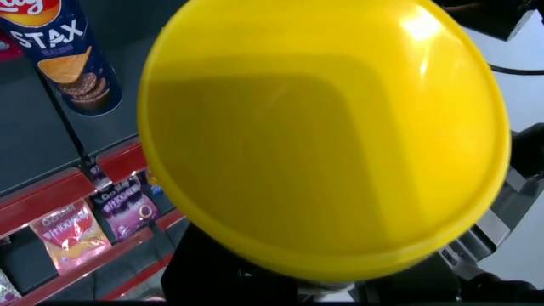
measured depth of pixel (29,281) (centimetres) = 59.6
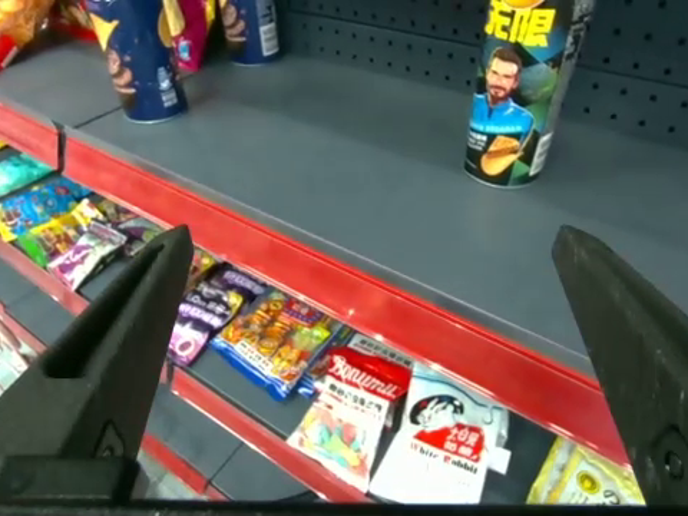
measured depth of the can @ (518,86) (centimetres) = 33.3
